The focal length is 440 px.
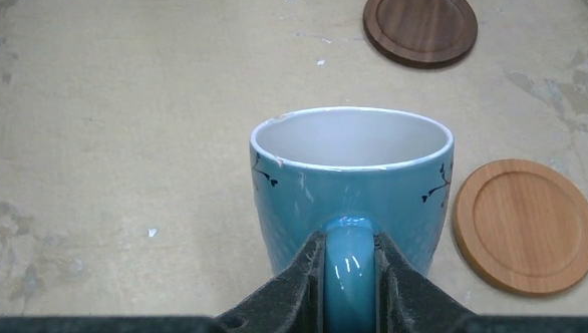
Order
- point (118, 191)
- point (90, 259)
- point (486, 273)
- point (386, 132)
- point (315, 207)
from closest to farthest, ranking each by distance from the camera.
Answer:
point (315, 207), point (386, 132), point (486, 273), point (90, 259), point (118, 191)

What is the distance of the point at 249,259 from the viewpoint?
0.844ft

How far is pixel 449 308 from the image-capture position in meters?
0.08

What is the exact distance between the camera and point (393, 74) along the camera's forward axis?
317mm

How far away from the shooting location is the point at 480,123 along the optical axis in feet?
0.96

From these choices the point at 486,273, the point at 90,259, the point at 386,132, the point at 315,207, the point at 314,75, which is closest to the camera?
the point at 315,207

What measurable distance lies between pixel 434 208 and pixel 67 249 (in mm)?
215

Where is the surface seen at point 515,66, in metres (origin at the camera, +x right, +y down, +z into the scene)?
(0.167, -0.076, 0.315)

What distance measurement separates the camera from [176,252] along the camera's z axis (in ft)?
0.86

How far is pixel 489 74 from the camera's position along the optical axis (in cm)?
31.3

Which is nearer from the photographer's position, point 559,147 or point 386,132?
point 386,132

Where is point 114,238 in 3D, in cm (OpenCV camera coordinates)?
(-10.4, 4.3, 26.9)

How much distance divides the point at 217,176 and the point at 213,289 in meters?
0.07

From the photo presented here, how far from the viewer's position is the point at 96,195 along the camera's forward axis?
284mm

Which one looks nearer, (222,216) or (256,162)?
(256,162)

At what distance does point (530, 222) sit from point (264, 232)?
0.17 m

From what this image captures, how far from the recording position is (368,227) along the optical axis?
145mm

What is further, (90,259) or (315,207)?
(90,259)

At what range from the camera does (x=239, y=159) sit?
29.0cm

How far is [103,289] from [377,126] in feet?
0.58

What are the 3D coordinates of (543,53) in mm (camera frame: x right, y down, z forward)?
(193, -88, 320)

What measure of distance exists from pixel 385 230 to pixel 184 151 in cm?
18.0

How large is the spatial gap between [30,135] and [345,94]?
0.21 m
